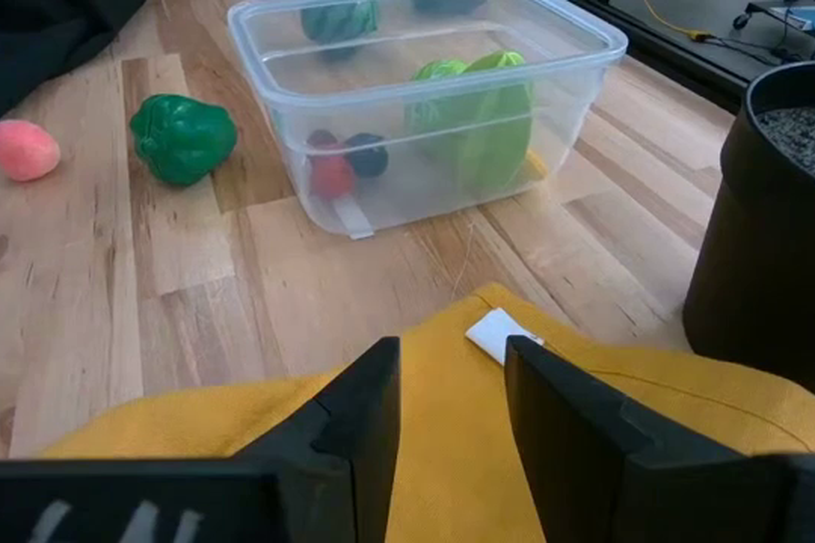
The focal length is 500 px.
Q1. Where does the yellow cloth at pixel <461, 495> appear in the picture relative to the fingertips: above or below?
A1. below

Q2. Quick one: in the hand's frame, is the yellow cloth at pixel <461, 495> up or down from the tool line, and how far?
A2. down 6.8 centimeters

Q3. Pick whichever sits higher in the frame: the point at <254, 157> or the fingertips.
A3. the point at <254, 157>

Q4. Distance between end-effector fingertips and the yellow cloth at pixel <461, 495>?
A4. 7.5 centimeters

